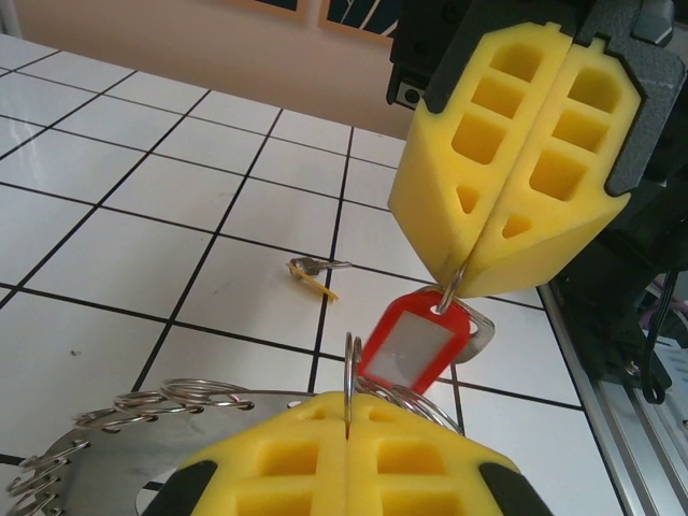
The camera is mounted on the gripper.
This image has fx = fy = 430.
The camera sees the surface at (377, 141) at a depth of 57.4 cm.
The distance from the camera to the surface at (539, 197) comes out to 9.1 cm.
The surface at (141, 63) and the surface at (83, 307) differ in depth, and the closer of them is the surface at (83, 307).
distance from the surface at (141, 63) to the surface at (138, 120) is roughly 20.3 cm
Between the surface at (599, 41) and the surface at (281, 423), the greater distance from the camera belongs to the surface at (599, 41).
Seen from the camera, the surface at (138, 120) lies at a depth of 46.9 cm.
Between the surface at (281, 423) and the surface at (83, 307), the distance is 25.2 cm.
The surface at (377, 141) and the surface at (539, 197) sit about 50.5 cm from each other.
